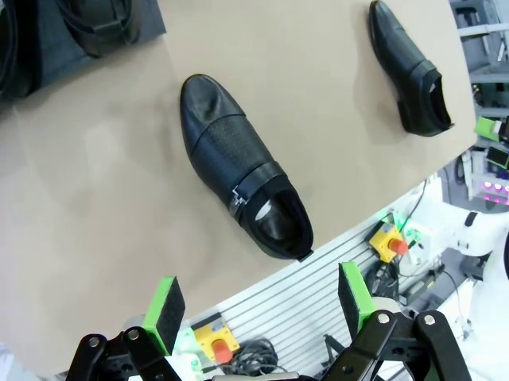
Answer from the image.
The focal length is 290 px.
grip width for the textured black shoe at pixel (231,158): 3.4 in
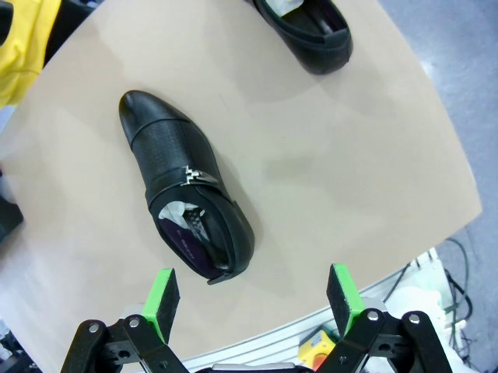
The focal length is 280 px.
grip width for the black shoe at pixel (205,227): 3.6 in
